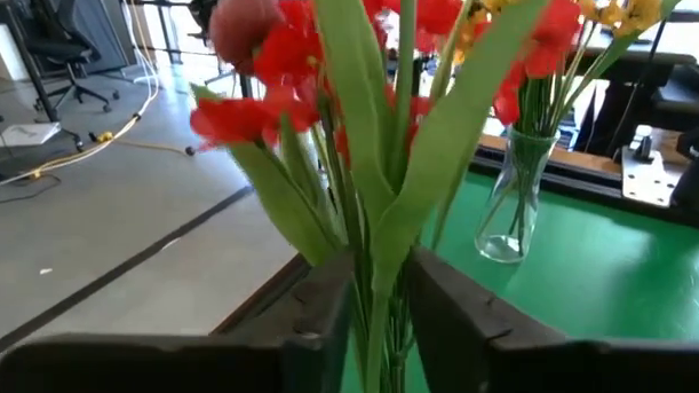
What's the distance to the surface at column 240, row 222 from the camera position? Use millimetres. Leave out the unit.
1930
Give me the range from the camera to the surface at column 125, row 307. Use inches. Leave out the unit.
57
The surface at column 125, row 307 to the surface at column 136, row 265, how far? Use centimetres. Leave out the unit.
25
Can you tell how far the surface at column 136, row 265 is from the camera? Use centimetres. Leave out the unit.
166
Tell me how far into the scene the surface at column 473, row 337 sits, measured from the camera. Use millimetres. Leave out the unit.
62
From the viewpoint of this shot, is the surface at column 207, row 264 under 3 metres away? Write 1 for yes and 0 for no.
1
